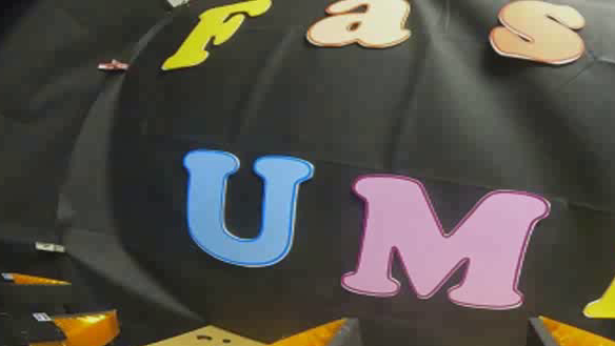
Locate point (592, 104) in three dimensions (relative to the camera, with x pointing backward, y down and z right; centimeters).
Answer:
(-40.1, -17.7, 49.6)

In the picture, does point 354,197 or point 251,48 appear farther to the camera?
point 251,48

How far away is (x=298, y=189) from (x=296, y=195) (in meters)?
0.013

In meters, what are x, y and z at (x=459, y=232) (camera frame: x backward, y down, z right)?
(-0.496, 0.117, 0.261)

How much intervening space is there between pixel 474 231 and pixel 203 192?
61.3cm

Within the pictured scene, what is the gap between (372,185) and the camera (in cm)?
56.7

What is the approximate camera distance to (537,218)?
1.443ft

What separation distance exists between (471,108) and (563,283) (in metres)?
0.418

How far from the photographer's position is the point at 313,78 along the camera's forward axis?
65.1cm

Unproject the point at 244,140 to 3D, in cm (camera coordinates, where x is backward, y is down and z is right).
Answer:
(-71.3, -8.6, -15.1)

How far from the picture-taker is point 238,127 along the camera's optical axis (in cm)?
72.3

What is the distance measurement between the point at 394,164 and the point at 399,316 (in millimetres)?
332

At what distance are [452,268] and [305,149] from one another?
0.383 m

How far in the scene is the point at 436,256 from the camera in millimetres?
511

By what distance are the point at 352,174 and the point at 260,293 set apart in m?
0.374

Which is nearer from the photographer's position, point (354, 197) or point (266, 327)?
point (354, 197)

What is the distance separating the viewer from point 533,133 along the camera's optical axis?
45.8 cm

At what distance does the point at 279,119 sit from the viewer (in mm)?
677

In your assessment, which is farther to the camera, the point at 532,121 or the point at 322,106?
the point at 322,106

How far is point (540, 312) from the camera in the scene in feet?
1.386

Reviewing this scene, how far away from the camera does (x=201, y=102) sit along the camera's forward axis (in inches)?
28.62
